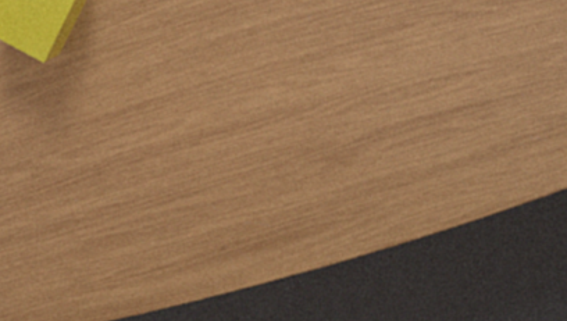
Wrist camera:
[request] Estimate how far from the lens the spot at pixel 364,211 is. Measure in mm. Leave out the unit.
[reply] 392
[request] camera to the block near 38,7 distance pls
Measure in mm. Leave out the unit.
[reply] 287
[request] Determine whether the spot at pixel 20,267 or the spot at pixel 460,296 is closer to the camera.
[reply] spot at pixel 20,267
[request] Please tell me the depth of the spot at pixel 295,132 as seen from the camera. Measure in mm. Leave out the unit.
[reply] 367
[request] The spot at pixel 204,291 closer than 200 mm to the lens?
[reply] no
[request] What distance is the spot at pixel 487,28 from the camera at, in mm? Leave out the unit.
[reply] 359
